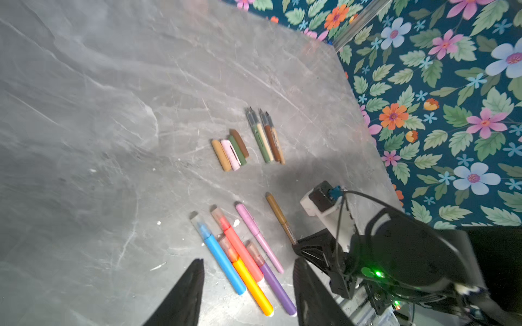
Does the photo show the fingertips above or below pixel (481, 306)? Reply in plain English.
The fingertips appear above pixel (481, 306) in the photo.

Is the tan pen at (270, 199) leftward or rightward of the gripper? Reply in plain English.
That's right.

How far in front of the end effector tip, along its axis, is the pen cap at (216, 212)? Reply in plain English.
168mm along the approach axis.

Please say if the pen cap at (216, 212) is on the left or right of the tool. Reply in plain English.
left

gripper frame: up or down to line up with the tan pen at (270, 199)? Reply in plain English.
It's down.

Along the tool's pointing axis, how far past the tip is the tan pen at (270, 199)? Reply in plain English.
229mm along the approach axis.

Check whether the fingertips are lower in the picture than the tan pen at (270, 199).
Yes.

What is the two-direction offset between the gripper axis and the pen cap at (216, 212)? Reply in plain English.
The gripper should go 51mm left and 105mm down.

